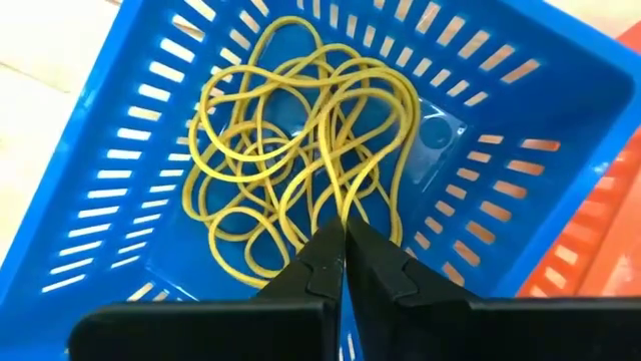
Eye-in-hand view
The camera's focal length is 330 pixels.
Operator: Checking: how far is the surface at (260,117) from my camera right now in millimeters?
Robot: 122 mm.
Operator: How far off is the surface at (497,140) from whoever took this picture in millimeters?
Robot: 107 mm.
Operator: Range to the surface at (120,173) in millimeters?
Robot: 106 mm.
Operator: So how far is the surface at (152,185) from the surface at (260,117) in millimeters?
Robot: 47 mm.
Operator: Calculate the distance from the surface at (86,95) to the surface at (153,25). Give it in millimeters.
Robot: 24 mm.
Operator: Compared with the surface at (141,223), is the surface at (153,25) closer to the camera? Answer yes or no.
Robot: Yes.
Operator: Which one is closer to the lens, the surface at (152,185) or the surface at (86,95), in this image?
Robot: The surface at (86,95).
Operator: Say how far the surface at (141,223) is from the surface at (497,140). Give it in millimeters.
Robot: 132 mm.
